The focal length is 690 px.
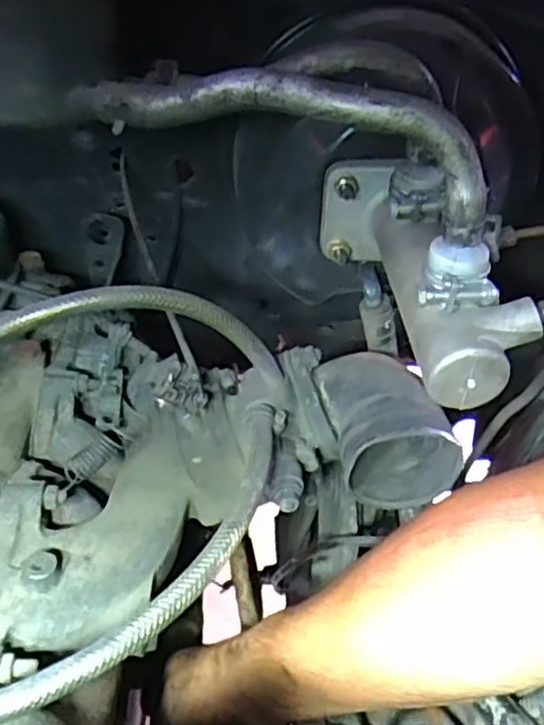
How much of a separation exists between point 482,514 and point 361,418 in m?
0.085

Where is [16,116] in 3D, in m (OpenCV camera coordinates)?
(-0.116, -0.112, 0.317)

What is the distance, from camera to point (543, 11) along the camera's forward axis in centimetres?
44.3

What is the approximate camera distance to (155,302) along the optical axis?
35.9cm

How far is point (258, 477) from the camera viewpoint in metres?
0.366

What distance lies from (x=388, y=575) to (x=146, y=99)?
26.3cm

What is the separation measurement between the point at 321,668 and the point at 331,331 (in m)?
0.393

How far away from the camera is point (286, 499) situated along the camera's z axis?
1.299 feet

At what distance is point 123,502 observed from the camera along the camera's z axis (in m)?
0.423

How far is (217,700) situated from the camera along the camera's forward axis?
456 mm

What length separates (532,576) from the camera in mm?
319

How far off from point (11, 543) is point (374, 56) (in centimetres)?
30.6

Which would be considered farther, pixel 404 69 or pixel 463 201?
pixel 404 69

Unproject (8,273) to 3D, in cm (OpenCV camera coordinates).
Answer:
(-20.8, -7.0, 55.8)

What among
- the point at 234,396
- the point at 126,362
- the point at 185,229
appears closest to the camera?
the point at 234,396

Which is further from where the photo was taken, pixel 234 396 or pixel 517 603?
pixel 234 396

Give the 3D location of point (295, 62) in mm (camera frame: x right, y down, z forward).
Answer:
(11, -137, 312)

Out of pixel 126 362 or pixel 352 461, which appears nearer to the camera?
pixel 352 461

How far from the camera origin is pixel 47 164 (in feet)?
1.961

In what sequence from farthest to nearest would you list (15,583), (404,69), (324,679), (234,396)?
(234,396), (324,679), (15,583), (404,69)

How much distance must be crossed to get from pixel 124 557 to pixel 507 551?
201 mm

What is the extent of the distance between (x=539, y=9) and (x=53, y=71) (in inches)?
12.58

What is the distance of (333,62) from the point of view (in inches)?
12.23
